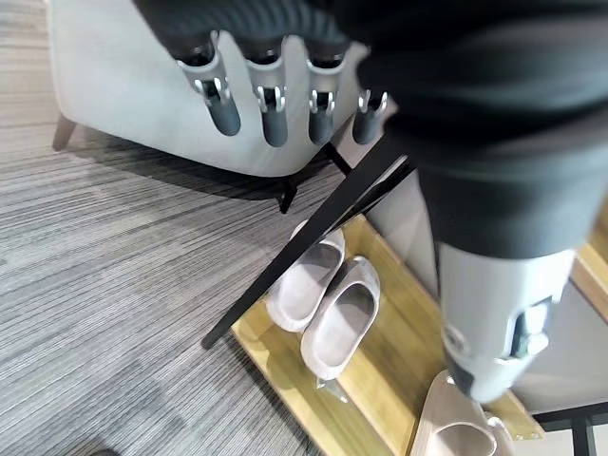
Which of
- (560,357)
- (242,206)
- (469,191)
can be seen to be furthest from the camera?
(242,206)

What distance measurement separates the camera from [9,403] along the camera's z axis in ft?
1.430

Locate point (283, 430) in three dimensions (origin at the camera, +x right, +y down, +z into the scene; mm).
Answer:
(-56, 388, 624)

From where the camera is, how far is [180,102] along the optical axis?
579 mm

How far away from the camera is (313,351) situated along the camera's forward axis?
0.426 m

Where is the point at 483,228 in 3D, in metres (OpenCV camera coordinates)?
(0.037, -0.004, 0.065)

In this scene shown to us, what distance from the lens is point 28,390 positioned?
45.4cm

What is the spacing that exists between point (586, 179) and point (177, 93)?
25.61 inches

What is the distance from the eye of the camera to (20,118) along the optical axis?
705 mm

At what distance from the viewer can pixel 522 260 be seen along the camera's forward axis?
65 millimetres

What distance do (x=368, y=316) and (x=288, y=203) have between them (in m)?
0.562

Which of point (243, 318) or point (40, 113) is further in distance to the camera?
point (40, 113)

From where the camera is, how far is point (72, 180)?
68.3 centimetres

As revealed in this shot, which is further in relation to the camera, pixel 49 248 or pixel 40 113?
pixel 40 113

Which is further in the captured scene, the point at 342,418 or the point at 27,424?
the point at 342,418

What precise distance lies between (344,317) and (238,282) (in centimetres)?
35.3

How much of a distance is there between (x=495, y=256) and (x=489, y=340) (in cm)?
2.9

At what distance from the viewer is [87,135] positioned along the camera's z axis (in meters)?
0.774

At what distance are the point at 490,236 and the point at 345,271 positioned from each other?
1.575 feet

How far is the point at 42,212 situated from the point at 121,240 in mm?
150

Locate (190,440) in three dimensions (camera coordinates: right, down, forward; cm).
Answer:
(-21.4, 34.8, 53.3)

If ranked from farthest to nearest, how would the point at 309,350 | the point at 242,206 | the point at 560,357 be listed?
the point at 242,206 > the point at 560,357 > the point at 309,350

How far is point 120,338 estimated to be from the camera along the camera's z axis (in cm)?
55.5
